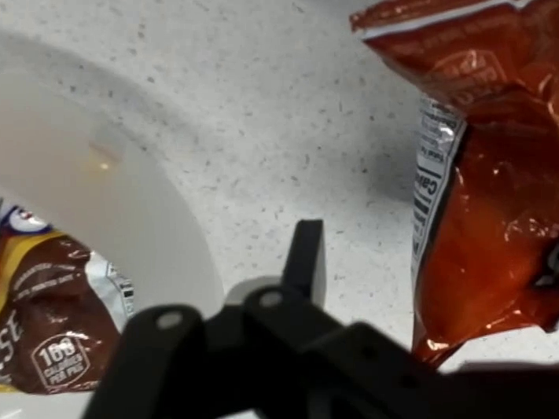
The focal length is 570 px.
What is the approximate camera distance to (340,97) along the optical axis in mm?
210

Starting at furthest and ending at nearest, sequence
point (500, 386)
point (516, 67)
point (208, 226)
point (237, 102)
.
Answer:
1. point (208, 226)
2. point (237, 102)
3. point (516, 67)
4. point (500, 386)

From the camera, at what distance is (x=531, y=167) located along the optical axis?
0.498 ft

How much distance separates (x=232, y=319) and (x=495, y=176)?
0.089m

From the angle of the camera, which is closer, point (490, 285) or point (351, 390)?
point (351, 390)

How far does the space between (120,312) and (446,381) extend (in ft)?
0.659

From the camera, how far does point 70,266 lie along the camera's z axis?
258mm

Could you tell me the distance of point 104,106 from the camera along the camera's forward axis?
22.8cm

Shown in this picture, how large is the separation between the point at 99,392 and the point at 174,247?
3.33 inches

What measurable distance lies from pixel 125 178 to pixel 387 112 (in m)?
0.095

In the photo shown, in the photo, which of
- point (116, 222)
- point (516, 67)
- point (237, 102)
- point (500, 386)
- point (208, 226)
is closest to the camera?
point (500, 386)

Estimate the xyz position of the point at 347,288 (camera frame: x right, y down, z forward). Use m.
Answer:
(0.033, 0.038, 0.276)

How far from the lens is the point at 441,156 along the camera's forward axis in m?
0.179

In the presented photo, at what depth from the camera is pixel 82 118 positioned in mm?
194

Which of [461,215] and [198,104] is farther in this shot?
[198,104]

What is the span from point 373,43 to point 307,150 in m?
0.096

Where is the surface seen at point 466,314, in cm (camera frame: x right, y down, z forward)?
(5.8, 3.3, 17.4)

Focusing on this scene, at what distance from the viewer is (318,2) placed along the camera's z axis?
0.188 meters

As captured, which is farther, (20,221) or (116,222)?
(20,221)

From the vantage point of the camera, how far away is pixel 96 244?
15.0cm

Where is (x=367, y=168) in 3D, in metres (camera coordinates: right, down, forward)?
(0.036, -0.016, 0.229)

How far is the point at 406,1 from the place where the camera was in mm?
134
